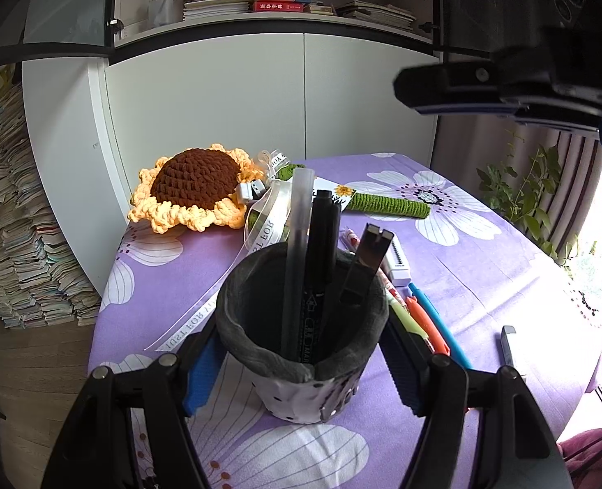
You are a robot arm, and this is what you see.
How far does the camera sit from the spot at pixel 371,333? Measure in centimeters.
8.7 centimetres
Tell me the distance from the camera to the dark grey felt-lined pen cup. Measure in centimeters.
7.7 centimetres
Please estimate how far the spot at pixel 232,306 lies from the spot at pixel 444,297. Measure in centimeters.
21.0 centimetres
